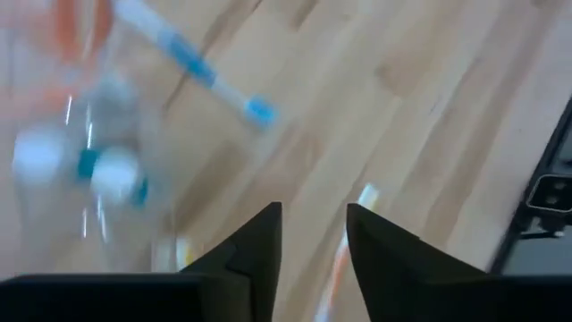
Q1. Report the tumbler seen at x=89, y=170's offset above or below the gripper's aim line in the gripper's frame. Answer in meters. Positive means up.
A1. -0.032

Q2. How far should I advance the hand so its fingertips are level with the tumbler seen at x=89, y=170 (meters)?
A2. 0.126

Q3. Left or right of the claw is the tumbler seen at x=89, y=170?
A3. left

